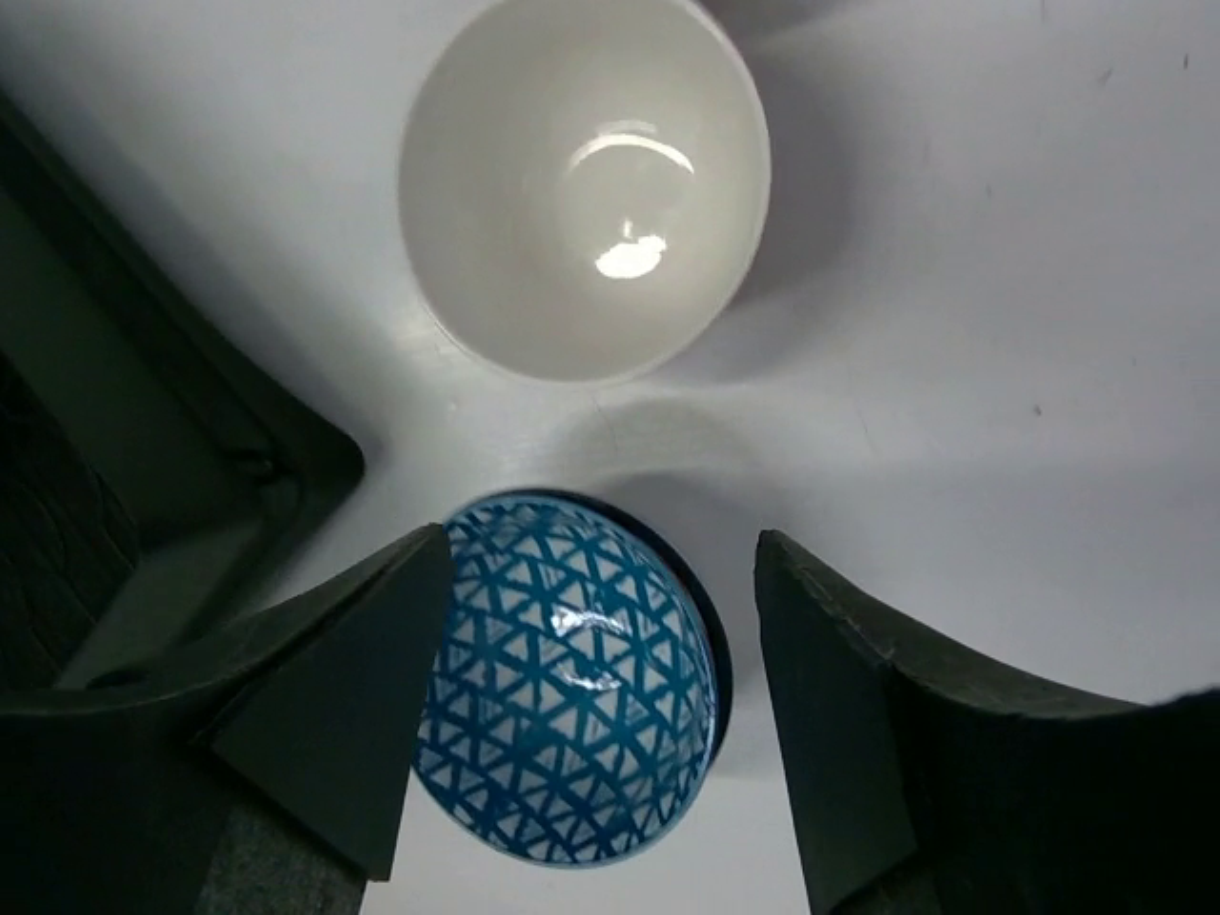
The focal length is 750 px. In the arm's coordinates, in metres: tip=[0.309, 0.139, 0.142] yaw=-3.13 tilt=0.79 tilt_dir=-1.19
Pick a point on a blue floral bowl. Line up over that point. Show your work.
Blue floral bowl: pixel (569, 732)
Where the gripper would land: (738, 452)
Error right in the image: about -0.054 m
Error up in the image: about -0.102 m
Image right, in the arm's axes = (cos(yaw), sin(yaw)) = (cos(-3.13), sin(-3.13)) = (-1.000, -0.012)
Image up, in the arm's axes = (-sin(yaw), cos(yaw)) = (0.012, -1.000)
Move = error right * image right + error up * image up = -0.054 * (-1.000, -0.012) + (-0.102) * (0.012, -1.000) = (0.053, 0.103) m
New position = tip + move = (0.309, 0.139) + (0.053, 0.103) = (0.362, 0.242) m
Length of the move = sqrt(0.053^2 + 0.103^2) = 0.116 m
Lined up before the move (within 0.02 m)? 0.116 >= 0.02, so no
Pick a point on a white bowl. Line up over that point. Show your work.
White bowl: pixel (586, 151)
Where the gripper would land: (738, 452)
Error right in the image: about -0.051 m
Error up in the image: about 0.105 m
Image right, in the arm's axes = (cos(yaw), sin(yaw)) = (cos(-3.13), sin(-3.13)) = (-1.000, -0.012)
Image up, in the arm's axes = (-sin(yaw), cos(yaw)) = (0.012, -1.000)
Move = error right * image right + error up * image up = -0.051 * (-1.000, -0.012) + 0.105 * (0.012, -1.000) = (0.052, -0.104) m
New position = tip + move = (0.309, 0.139) + (0.052, -0.104) = (0.361, 0.035) m
Length of the move = sqrt(0.052^2 + (-0.104)^2) = 0.116 m
Lined up before the move (within 0.02 m)? 0.116 >= 0.02, so no
